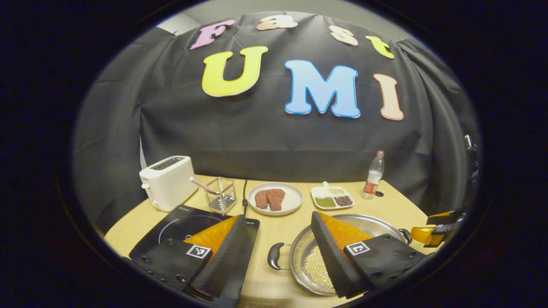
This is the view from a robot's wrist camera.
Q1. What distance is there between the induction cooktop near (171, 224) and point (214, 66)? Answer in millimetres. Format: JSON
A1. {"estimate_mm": 782}

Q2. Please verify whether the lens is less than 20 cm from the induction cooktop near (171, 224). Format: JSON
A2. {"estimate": false}

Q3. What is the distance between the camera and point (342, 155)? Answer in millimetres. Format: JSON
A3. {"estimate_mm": 611}

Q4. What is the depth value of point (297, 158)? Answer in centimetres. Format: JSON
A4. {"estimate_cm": 63.2}

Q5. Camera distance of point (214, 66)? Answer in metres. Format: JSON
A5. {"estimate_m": 0.511}

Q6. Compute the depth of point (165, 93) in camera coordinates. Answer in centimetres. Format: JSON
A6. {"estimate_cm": 54.1}

